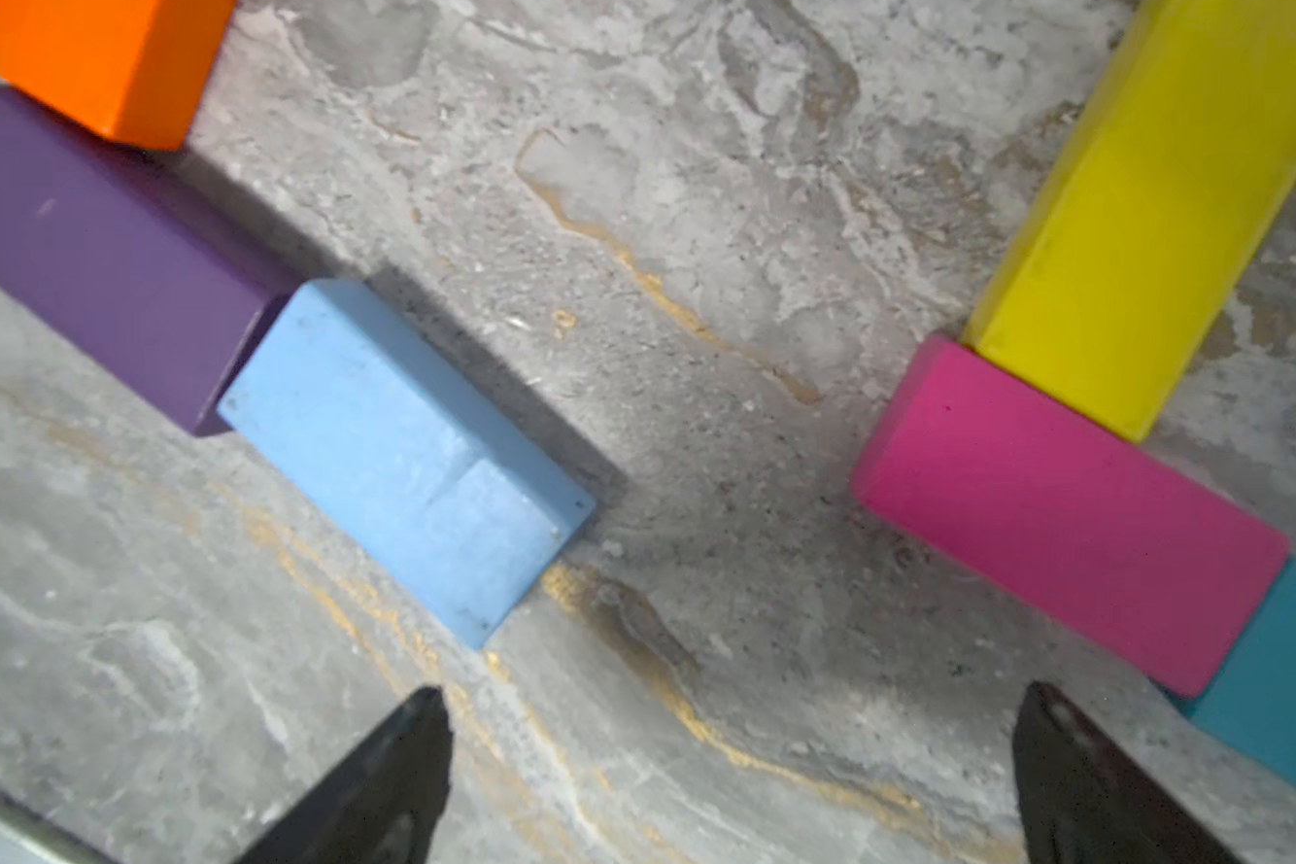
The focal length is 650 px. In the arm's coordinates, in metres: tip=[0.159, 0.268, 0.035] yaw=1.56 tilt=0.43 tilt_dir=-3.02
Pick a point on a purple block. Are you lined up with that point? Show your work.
Purple block: pixel (58, 210)
Spot straight below the gripper: (752, 634)
Gap right in the image ≈ -0.121 m
Gap up in the image ≈ 0.073 m
Image right, in the arm's axes = (cos(yaw), sin(yaw)) = (cos(1.56), sin(1.56)) = (0.011, 1.000)
Image up, in the arm's axes = (-sin(yaw), cos(yaw)) = (-1.000, 0.011)
Move = gap right · image right + gap up · image up = -0.121 · (0.011, 1.000) + 0.073 · (-1.000, 0.011) = (-0.074, -0.120) m
Goal = tip + move = (0.159, 0.268) + (-0.074, -0.120) = (0.085, 0.148) m
Distance to move = √((-0.074)² + (-0.120)²) = 0.141 m
Lined up (within 0.02 m)? 0.141 ≥ 0.02, so no
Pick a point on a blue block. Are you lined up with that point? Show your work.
Blue block: pixel (356, 408)
Spot straight below the gripper: (752, 634)
Gap right in the image ≈ -0.066 m
Gap up in the image ≈ 0.041 m
Image right, in the arm's axes = (cos(yaw), sin(yaw)) = (cos(1.56), sin(1.56)) = (0.011, 1.000)
Image up, in the arm's axes = (-sin(yaw), cos(yaw)) = (-1.000, 0.011)
Move = gap right · image right + gap up · image up = -0.066 · (0.011, 1.000) + 0.041 · (-1.000, 0.011) = (-0.042, -0.066) m
Goal = tip + move = (0.159, 0.268) + (-0.042, -0.066) = (0.117, 0.202) m
Distance to move = √((-0.042)² + (-0.066)²) = 0.078 m
Lined up (within 0.02 m)? 0.078 ≥ 0.02, so no
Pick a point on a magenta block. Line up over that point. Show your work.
Magenta block: pixel (991, 469)
Spot straight below the gripper: (752, 634)
Gap right in the image ≈ 0.039 m
Gap up in the image ≈ 0.033 m
Image right, in the arm's axes = (cos(yaw), sin(yaw)) = (cos(1.56), sin(1.56)) = (0.011, 1.000)
Image up, in the arm's axes = (-sin(yaw), cos(yaw)) = (-1.000, 0.011)
Move = gap right · image right + gap up · image up = 0.039 · (0.011, 1.000) + 0.033 · (-1.000, 0.011) = (-0.033, 0.039) m
Goal = tip + move = (0.159, 0.268) + (-0.033, 0.039) = (0.126, 0.307) m
Distance to move = √((-0.033)² + 0.039²) = 0.051 m
Lined up to begin with (within 0.02 m)? 0.051 ≥ 0.02, so no
